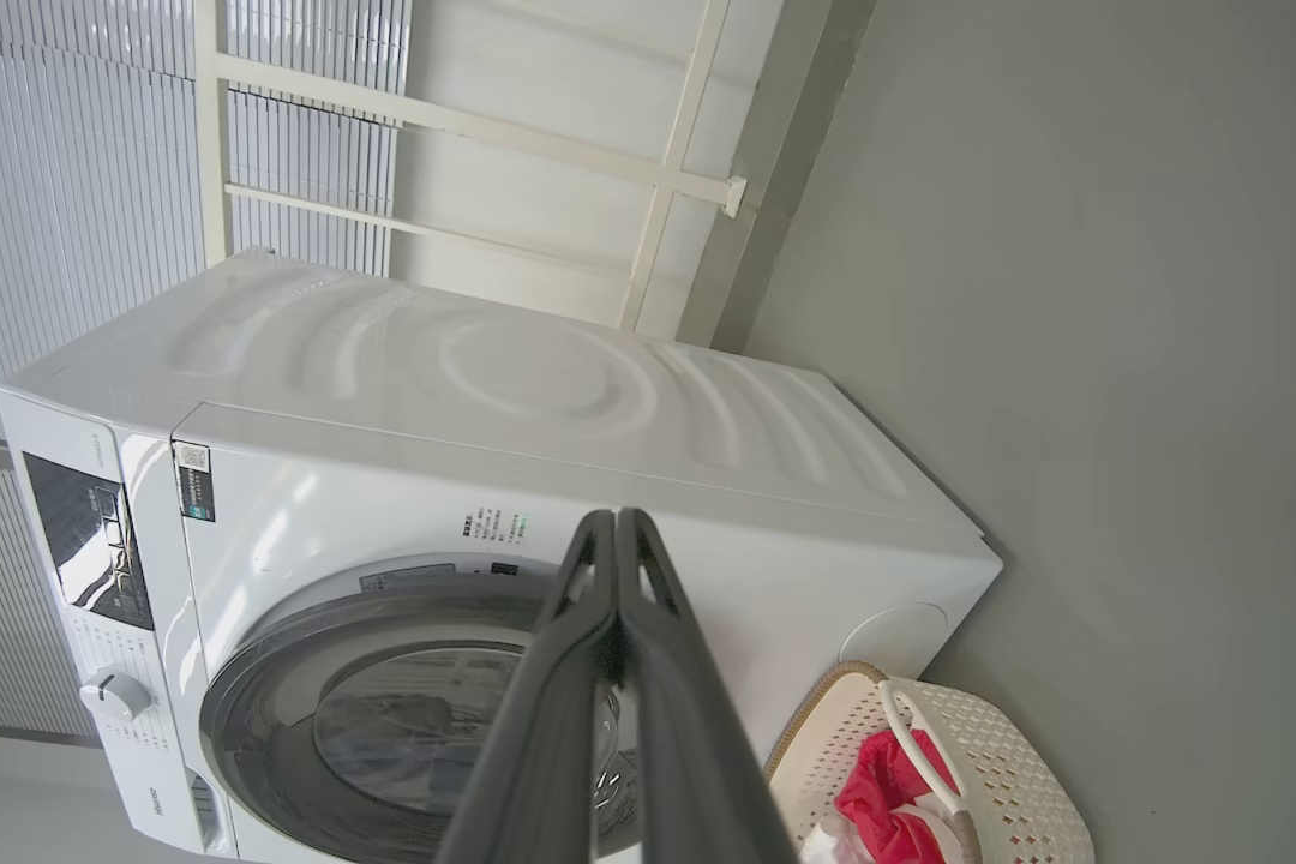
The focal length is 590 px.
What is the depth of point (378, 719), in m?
0.57
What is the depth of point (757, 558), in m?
0.50
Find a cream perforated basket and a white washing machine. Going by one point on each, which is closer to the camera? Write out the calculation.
Cream perforated basket: pixel (1017, 823), depth ≈ 40.0 cm
White washing machine: pixel (324, 448), depth ≈ 44.6 cm
Depths: 40.0 < 44.6
Answer: cream perforated basket
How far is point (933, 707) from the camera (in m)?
0.47
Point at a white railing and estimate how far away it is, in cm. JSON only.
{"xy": [222, 67], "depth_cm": 101.3}
